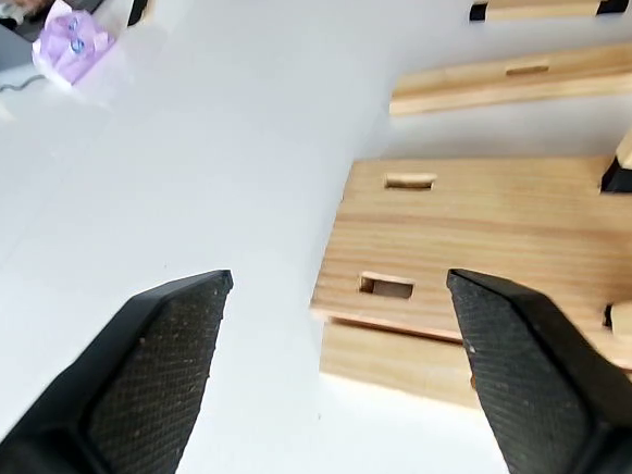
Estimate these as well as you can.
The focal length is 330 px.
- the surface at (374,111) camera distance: 32 cm
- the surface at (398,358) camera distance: 19 cm
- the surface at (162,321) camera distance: 7 cm
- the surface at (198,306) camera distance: 8 cm
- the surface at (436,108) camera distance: 28 cm
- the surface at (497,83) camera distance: 26 cm
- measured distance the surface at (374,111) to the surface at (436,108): 6 cm
